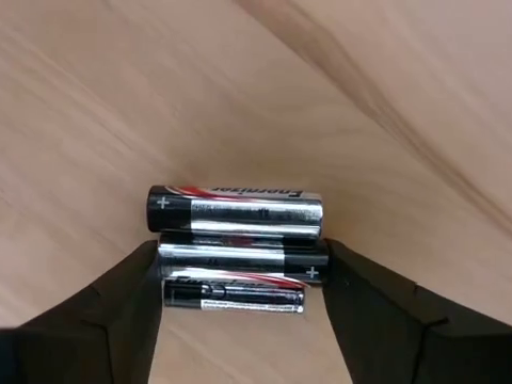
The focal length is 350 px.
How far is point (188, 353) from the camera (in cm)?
11.4
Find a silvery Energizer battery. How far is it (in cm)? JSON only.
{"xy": [260, 212], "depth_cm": 9.2}
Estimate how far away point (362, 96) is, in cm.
9.6
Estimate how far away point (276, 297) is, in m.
0.10
